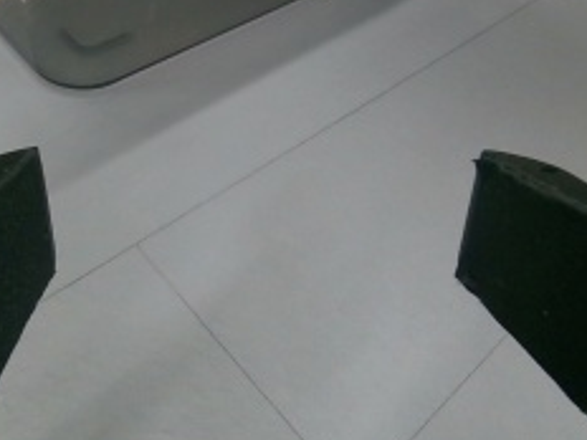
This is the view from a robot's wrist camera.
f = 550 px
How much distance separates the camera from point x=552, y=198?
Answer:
Estimated at 8.8 centimetres.
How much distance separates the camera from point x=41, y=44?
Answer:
Estimated at 17.5 centimetres.
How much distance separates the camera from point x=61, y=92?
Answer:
Estimated at 19.2 centimetres.
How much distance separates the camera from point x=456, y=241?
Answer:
Estimated at 19.6 centimetres.
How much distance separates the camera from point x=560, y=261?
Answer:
Estimated at 8.7 centimetres.
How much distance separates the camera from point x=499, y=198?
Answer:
Estimated at 9.8 centimetres.
